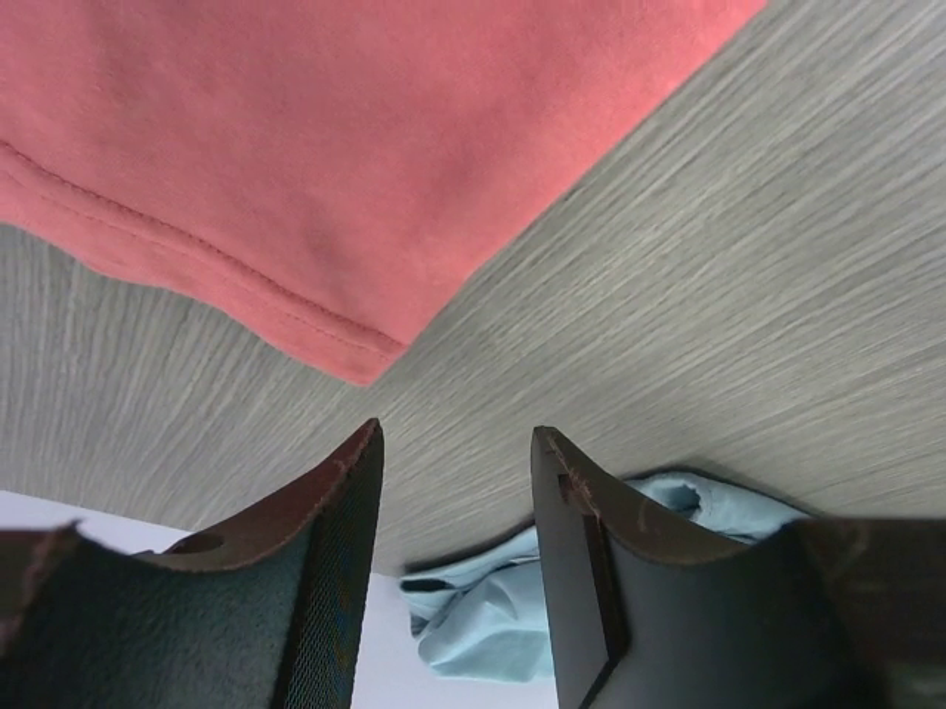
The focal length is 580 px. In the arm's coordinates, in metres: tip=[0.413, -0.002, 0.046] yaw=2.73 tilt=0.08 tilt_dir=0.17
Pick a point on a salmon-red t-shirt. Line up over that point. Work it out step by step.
Salmon-red t-shirt: at (306, 166)
Spot straight below the gripper: (469, 334)
Error right in the image ≈ -0.034 m
Error up in the image ≈ 0.056 m
Image right, in the arm's axes = (cos(yaw), sin(yaw)) = (cos(2.73), sin(2.73)) = (-0.916, 0.400)
Image up, in the arm's axes = (-sin(yaw), cos(yaw)) = (-0.400, -0.916)
Move = error right · image right + error up · image up = -0.034 · (-0.916, 0.400) + 0.056 · (-0.400, -0.916) = (0.009, -0.065) m
Target = tip + move = (0.413, -0.002) + (0.009, -0.065) = (0.422, -0.067) m
Length of the move = √(0.009² + (-0.065)²) = 0.066 m
Already lined up (within 0.02 m)? 0.066 ≥ 0.02, so no
